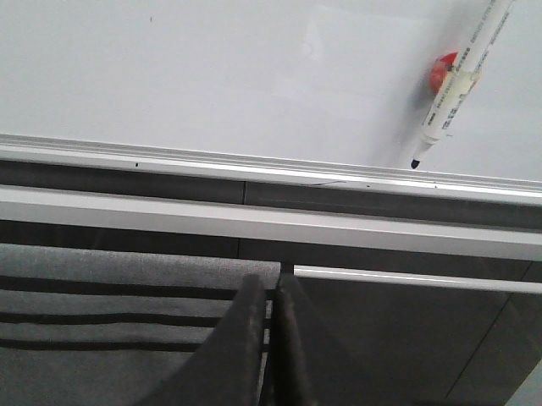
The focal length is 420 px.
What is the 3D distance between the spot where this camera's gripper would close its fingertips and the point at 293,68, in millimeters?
174

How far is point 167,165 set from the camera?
0.289 metres

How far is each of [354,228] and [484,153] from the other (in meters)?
0.105

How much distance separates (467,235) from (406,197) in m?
0.063

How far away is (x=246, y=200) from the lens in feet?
1.055

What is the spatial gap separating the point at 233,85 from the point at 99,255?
182mm

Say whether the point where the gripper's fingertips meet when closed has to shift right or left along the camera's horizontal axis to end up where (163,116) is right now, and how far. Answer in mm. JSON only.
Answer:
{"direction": "left", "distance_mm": 71}

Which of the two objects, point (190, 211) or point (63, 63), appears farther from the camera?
point (190, 211)

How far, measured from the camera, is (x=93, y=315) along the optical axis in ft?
1.238

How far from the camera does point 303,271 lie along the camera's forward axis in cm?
35.7

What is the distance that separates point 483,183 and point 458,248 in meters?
0.058

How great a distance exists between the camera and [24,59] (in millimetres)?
255

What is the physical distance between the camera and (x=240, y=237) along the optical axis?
32.6cm

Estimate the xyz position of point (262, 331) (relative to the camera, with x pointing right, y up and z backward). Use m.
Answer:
(-0.002, -0.030, -0.085)

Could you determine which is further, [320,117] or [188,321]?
[188,321]

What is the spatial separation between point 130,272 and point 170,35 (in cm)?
20.0

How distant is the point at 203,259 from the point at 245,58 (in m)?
0.171

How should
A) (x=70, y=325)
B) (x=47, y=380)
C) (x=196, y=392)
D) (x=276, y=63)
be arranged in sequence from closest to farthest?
(x=196, y=392) → (x=276, y=63) → (x=70, y=325) → (x=47, y=380)

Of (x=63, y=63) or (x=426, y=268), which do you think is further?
(x=426, y=268)

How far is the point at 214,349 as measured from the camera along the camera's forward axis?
0.076 meters

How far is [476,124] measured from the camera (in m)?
0.279

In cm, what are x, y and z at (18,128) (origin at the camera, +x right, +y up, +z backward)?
(-16.9, 3.9, -28.1)

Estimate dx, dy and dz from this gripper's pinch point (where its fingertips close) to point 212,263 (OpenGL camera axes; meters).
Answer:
(-0.048, -0.031, -0.231)

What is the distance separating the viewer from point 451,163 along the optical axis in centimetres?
29.5

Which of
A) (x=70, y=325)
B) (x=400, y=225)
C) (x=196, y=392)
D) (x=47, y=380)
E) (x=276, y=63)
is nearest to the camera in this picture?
(x=196, y=392)

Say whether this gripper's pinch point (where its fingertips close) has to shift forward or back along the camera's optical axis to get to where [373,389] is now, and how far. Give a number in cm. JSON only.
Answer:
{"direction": "back", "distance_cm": 5.1}

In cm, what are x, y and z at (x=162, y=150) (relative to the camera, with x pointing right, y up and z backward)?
(-7.5, 2.5, -28.8)
